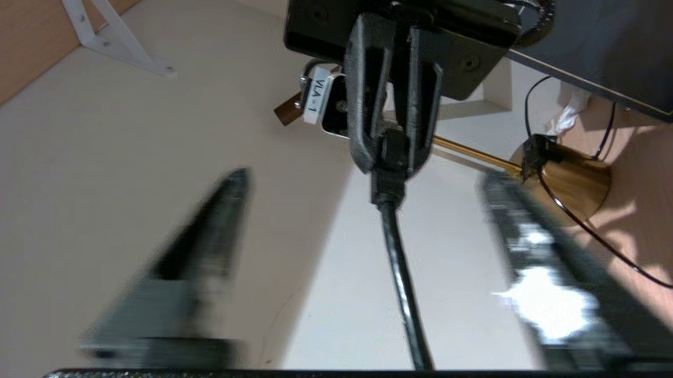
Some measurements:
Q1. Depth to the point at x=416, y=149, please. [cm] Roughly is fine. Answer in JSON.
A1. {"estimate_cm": 14}

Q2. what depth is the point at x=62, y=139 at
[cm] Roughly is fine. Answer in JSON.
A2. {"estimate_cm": 49}

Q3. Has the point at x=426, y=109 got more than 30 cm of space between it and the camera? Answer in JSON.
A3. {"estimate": false}

